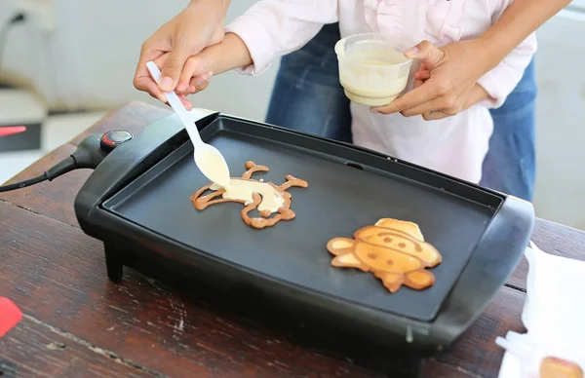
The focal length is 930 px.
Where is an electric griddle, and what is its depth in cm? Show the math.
Pixel: (297, 245)
Opposite edges: (83, 187), (512, 265)
Size in pixels = √((512 − 83)² + (265 − 187)²) = 436 px
Physical size ≈ 40.6 cm
Distance = focal length × physical size / size in pixels = 930 × 40.6 / 436 = 86.6 cm
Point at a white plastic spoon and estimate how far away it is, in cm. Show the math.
Pixel: (201, 148)
Opposite edges: (149, 61), (226, 186)
Size in pixels = √((226 − 149)² + (186 − 61)²) = 147 px
Physical size ≈ 14.7 cm
Distance = focal length × physical size / size in pixels = 930 × 14.7 / 147 = 93.0 cm
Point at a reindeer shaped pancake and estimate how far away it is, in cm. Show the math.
Pixel: (388, 253)
Opposite edges: (329, 242), (438, 263)
Size in pixels = √((438 − 329)² + (263 − 242)²) = 111 px
Physical size ≈ 10.1 cm
Distance = focal length × physical size / size in pixels = 930 × 10.1 / 111 = 84.6 cm
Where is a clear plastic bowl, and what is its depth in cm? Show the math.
Pixel: (371, 69)
Opposite edges: (341, 39), (398, 94)
Size in pixels = √((398 − 341)² + (94 − 39)²) = 79 px
Physical size ≈ 8.8 cm
Distance = focal length × physical size / size in pixels = 930 × 8.8 / 79 = 103.6 cm
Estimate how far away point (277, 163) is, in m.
0.965
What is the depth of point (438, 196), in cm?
92.5
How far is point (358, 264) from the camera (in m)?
0.824
